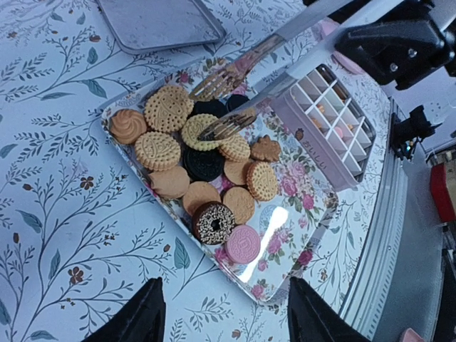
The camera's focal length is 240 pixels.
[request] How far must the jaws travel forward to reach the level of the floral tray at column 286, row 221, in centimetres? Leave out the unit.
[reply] 18.3
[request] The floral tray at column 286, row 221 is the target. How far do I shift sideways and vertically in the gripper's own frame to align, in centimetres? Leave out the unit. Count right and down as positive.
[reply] 7.7, 10.7
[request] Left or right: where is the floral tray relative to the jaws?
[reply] right
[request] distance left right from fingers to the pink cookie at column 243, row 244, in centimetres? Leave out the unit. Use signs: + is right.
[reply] 1.8
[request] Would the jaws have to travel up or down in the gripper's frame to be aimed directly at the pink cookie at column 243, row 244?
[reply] down
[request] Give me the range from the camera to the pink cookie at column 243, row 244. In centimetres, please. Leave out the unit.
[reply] 25.8
